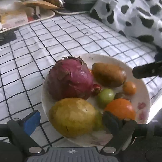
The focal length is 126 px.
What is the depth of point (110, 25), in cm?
43.8
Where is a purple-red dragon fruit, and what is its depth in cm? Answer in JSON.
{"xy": [71, 79], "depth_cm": 17.5}
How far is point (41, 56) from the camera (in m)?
0.317
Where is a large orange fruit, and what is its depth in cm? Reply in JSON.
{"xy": [120, 109], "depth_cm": 17.1}
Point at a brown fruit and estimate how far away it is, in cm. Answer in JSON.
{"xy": [108, 74], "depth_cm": 23.3}
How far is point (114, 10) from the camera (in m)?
0.421
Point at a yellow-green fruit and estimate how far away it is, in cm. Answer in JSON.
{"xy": [73, 116], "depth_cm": 14.4}
